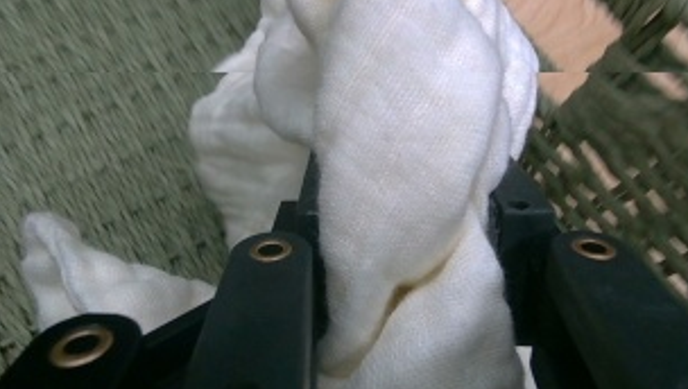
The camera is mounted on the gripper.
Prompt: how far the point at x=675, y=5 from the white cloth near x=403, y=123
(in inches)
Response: 2.9 inches

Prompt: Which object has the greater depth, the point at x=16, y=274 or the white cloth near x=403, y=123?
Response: The point at x=16, y=274

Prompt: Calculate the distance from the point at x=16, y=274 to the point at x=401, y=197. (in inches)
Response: 6.3 inches

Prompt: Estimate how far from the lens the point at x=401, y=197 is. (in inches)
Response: 3.1 inches

